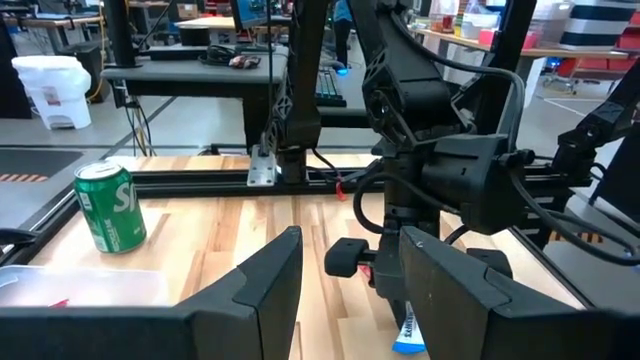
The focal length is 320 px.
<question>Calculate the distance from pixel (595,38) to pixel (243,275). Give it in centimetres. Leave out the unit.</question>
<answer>236.8</answer>
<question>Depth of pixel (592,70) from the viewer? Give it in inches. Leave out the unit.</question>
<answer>176.7</answer>
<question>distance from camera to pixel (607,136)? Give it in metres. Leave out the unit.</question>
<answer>0.592</answer>
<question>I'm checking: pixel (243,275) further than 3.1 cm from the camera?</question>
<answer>yes</answer>
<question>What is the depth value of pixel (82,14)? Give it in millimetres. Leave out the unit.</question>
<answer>3763</answer>
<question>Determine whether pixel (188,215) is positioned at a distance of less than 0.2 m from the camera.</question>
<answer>no</answer>
